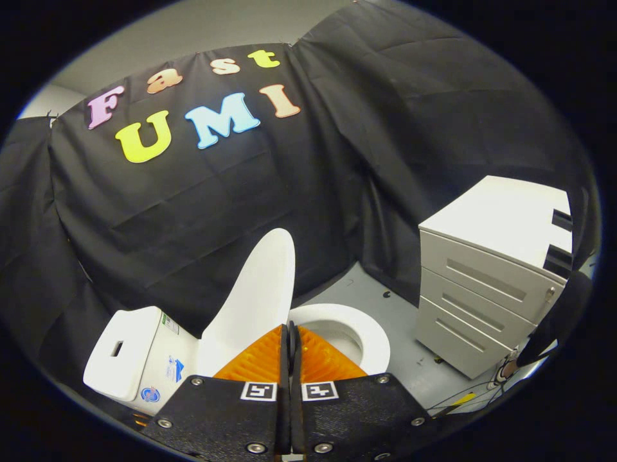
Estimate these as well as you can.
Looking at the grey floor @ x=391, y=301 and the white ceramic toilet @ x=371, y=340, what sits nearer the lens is the white ceramic toilet.
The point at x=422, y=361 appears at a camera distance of 546 mm.
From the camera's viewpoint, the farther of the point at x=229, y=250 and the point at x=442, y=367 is the point at x=229, y=250.
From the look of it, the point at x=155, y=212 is 845 mm from the camera.
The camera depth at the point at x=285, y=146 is 1099 mm.
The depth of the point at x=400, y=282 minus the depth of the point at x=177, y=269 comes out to 140 mm.
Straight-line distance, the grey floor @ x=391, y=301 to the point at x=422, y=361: 393 mm.
